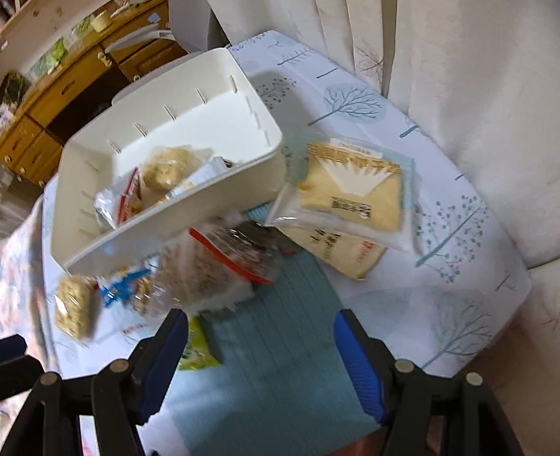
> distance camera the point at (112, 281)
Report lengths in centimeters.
28.1 cm
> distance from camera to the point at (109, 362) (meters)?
0.267 m
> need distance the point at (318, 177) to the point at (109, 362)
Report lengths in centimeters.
35.4 cm
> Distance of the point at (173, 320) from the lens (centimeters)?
10.1 cm
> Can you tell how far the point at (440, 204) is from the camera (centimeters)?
26.9 cm
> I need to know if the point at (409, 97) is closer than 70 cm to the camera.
Yes
